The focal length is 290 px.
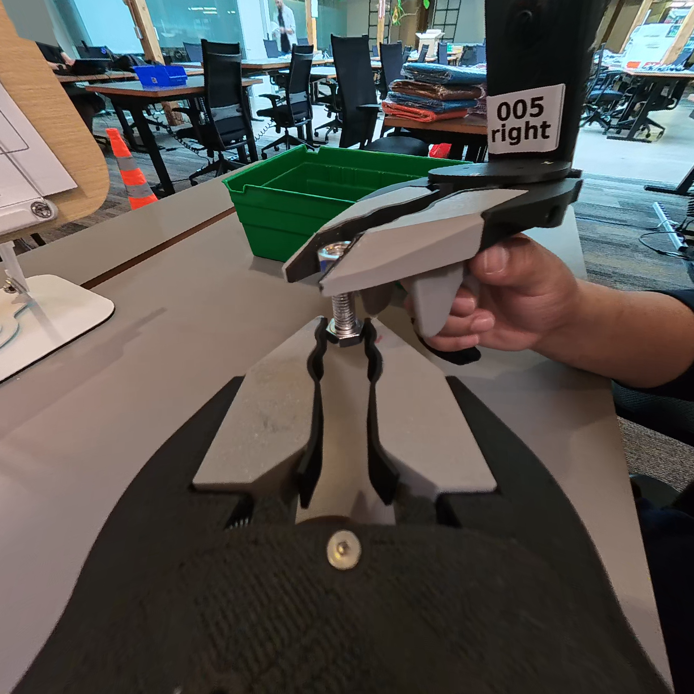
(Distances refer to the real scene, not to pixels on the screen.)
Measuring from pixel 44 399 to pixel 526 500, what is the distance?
359 mm

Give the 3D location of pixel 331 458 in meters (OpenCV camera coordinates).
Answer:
(-0.011, 0.084, 0.221)

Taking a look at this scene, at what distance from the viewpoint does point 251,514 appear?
64 millimetres

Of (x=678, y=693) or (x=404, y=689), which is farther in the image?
(x=678, y=693)

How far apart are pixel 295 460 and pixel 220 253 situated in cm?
44.1

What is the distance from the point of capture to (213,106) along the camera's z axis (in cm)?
235.3

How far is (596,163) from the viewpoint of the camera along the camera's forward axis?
353.5 cm

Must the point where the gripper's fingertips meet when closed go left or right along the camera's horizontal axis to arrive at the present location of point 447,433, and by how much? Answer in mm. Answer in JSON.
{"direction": "right", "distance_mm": 27}

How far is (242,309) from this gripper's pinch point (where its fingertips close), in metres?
0.230

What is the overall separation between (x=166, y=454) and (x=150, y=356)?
0.886ft

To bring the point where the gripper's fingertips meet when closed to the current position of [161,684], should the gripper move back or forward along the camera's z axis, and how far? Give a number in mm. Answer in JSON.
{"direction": "back", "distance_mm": 116}

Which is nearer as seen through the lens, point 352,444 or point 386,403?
point 386,403

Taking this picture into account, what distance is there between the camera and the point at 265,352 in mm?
296

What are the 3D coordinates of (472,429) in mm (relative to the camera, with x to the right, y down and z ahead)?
(33, 22, 77)

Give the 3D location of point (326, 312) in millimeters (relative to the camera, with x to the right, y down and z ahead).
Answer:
(-24, -40, 340)

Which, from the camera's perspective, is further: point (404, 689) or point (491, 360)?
point (491, 360)

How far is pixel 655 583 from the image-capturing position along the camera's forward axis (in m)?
0.236

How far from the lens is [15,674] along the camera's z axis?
14.3cm

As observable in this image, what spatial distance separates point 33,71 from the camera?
229mm

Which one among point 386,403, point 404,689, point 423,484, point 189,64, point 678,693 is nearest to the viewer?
point 404,689

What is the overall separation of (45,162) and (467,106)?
173.3 cm

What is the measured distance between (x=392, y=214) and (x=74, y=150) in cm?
30.4

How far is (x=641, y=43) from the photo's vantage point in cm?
431.9

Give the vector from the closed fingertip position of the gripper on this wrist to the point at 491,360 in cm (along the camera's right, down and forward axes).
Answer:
(14.4, 2.8, 13.8)

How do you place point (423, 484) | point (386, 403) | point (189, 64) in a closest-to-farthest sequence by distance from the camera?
point (423, 484) < point (386, 403) < point (189, 64)

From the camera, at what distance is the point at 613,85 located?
4.533 m

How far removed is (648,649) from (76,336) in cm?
49.6
